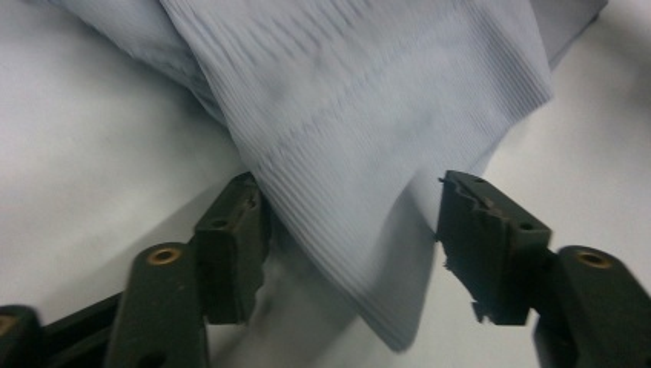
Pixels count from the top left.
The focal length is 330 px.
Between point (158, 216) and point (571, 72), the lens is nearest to point (158, 216).
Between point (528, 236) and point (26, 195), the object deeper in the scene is point (26, 195).
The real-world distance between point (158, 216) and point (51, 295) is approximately 3.1 centimetres.
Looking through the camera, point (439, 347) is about 11.5 centimetres away.
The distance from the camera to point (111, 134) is 10.4 centimetres.
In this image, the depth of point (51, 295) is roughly 8.5 centimetres.
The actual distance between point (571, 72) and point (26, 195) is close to 27.3 centimetres.
